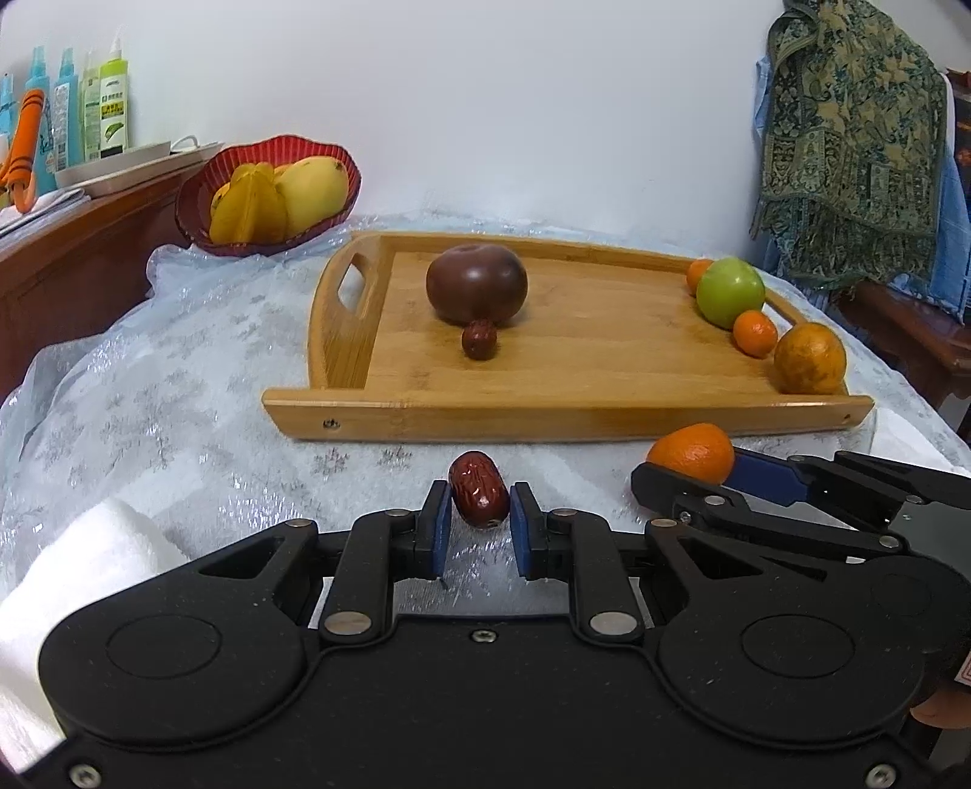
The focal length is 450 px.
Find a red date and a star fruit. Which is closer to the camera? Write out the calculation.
Red date: pixel (480, 340), depth ≈ 25.2 cm
Star fruit: pixel (252, 210), depth ≈ 36.8 cm
Compare the depths: 25.2 < 36.8
Closer to the camera: red date
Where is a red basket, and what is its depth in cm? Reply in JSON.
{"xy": [201, 182], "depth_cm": 42.8}
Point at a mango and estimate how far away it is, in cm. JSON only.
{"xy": [313, 195], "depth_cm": 40.5}
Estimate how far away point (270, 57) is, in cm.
50.8
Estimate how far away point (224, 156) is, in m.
0.46
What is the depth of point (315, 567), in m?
0.09
